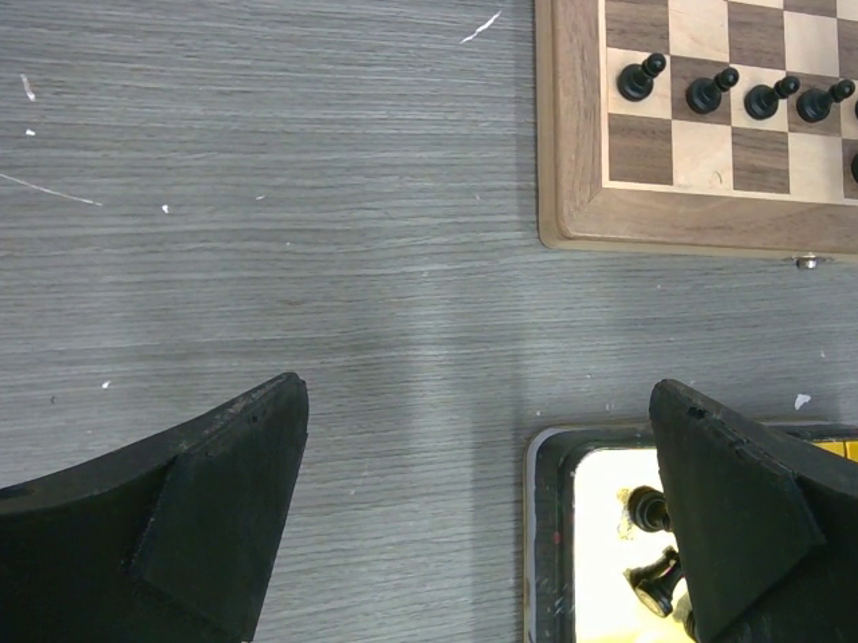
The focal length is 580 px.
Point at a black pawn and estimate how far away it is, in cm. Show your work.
Location: (634, 81)
Endpoints: (619, 90), (666, 67)
Span in pixels = √((666 - 619)² + (90 - 67)²) = 52 px
True span ≈ 2.2 cm
Depth = focal length × true span / span in pixels = 580 × 2.2 / 52 = 24.5 cm
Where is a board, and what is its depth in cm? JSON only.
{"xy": [665, 177], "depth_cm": 25.3}
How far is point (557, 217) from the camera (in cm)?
24.3
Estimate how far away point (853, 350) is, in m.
0.301
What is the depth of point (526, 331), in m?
0.262
